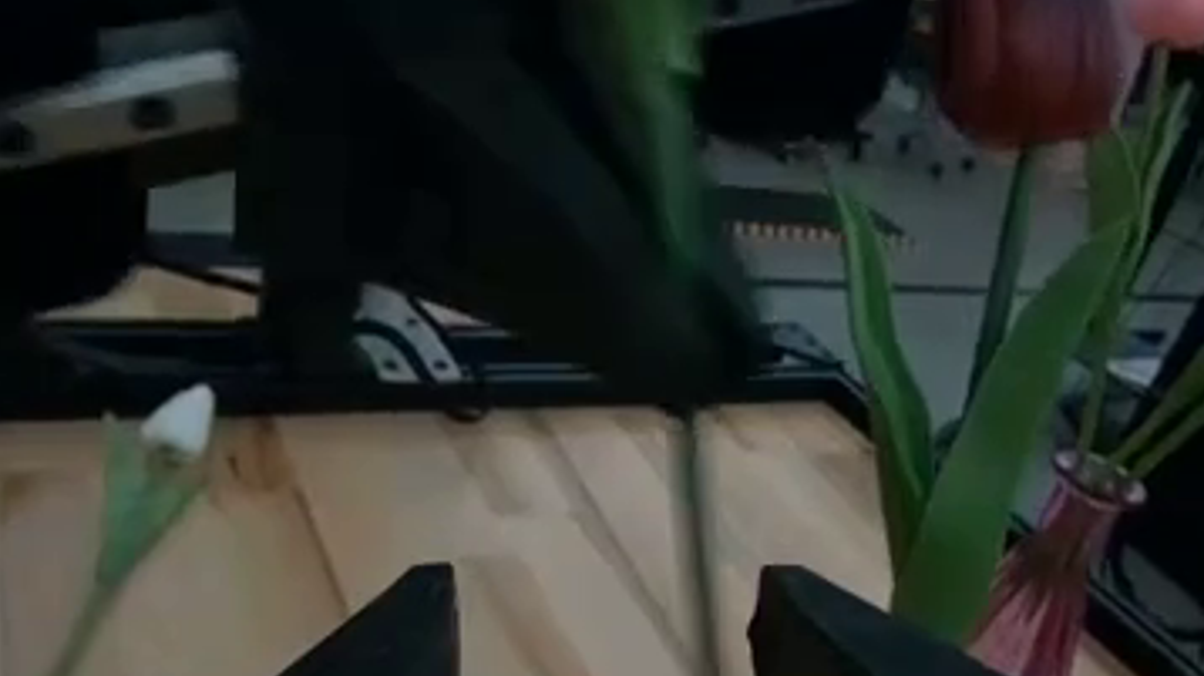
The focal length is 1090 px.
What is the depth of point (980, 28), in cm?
19.3
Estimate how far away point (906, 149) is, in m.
4.77
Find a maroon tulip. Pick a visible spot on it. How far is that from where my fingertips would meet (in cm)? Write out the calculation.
Where the fingertips would meet: at (620, 606), depth ≈ 10.9 cm
Maroon tulip: at (1030, 68), depth ≈ 19.1 cm
Forward = object depth - fingertip depth = 19.1 - 10.9 = 8.2 cm
Right of the fingertips ≈ 8.0 cm
Down from the fingertips ≈ -8.1 cm
Total distance = sqrt(forward^2 + right^2 + down^2) = sqrt(8.2^2 + 8.0^2 + (-8.1)^2) = 14.0 cm
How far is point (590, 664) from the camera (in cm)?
46.7
